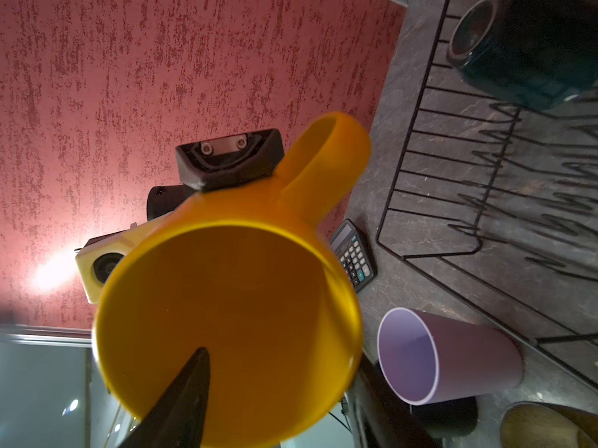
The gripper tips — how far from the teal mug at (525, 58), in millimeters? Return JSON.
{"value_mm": 314}

